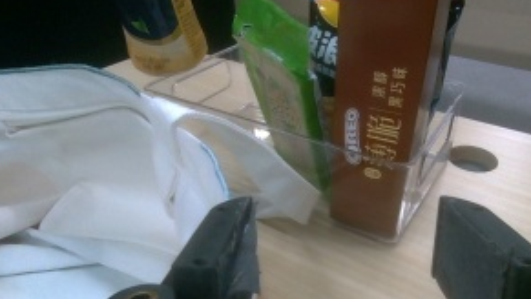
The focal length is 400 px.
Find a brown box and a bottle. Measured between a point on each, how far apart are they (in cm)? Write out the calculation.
Brown box: pixel (395, 11), depth ≈ 20.8 cm
Bottle: pixel (161, 24), depth ≈ 28.1 cm
Gap across the image ≈ 15.3 cm
Depth gap = 28.1 − 20.8 = 7.3 cm
Straight-line distance = √(gap across the image² + depth gap²) = √(15.3² + 7.3²) = 17.0 cm
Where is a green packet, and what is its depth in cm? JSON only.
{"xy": [270, 35], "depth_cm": 26.7}
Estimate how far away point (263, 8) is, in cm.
27.8
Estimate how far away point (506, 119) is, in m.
1.765
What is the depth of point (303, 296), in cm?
27.3
